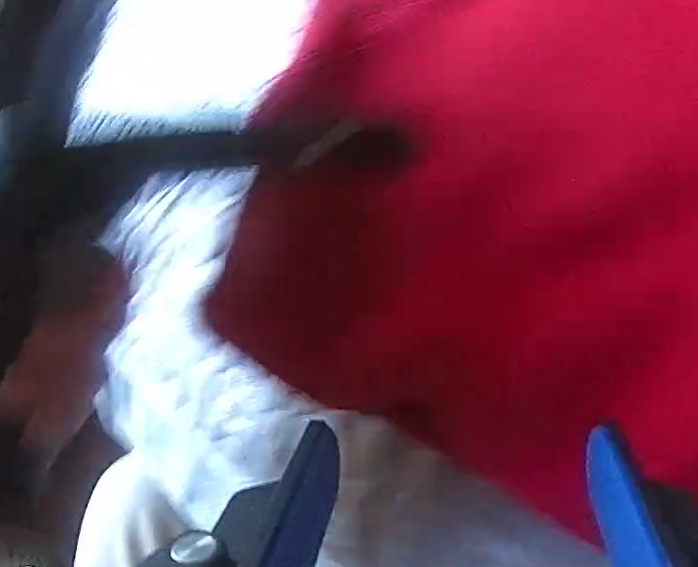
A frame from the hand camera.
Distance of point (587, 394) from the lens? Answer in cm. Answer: Approximately 16.2 cm.
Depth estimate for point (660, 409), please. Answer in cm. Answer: 14.7 cm.
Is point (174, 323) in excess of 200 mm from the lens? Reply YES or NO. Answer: YES
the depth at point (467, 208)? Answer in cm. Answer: Looks like 20.1 cm.
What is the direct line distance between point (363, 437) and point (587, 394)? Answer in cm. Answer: Somewhere around 9.4 cm.
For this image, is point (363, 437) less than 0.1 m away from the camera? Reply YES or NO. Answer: NO
